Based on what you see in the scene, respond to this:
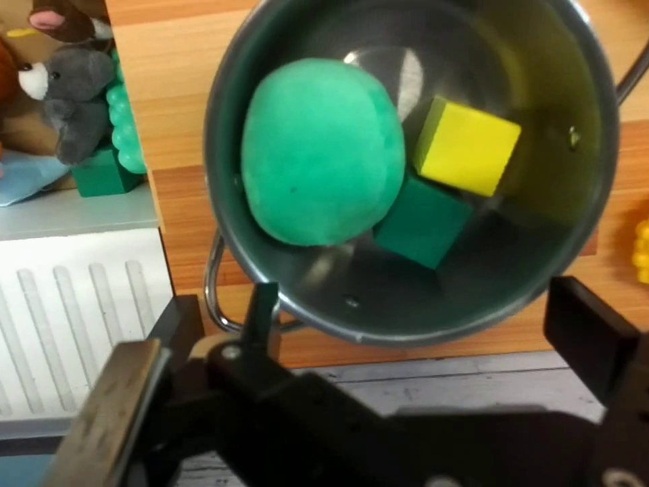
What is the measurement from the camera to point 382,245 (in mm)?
213

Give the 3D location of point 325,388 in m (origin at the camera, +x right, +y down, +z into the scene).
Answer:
(0.000, 0.027, 0.093)

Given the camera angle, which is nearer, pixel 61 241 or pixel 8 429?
pixel 61 241

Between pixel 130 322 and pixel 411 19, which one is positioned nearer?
pixel 411 19

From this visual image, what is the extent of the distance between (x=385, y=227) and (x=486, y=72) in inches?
2.91

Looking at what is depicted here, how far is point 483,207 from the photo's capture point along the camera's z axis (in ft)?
0.708

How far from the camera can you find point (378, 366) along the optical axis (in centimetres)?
26.7

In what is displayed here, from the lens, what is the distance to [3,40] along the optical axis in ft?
1.004

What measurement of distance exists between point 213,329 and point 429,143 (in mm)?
149

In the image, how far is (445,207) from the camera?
8.01 inches

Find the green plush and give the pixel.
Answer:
(322, 152)

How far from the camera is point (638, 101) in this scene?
207mm

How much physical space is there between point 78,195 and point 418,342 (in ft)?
0.832

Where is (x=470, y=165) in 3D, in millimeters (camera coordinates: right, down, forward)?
(58, -31, 195)

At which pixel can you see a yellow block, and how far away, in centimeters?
[472,149], 19.2 centimeters

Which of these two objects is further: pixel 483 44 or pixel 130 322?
pixel 130 322

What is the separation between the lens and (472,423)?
0.299 feet

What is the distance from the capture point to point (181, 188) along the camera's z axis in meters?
0.236

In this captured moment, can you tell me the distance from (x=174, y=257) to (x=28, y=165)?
0.485 feet
